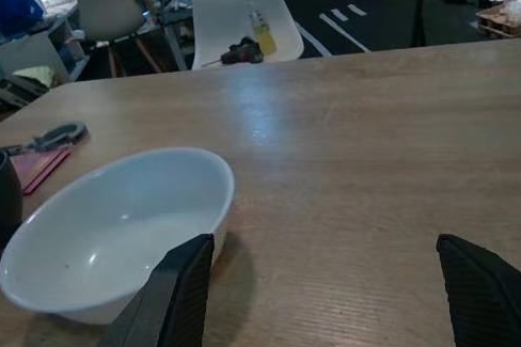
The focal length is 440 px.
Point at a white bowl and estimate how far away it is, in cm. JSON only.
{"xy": [78, 261], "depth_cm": 31.1}
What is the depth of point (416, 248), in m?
0.280
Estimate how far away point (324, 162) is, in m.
0.388
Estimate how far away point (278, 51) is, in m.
1.252
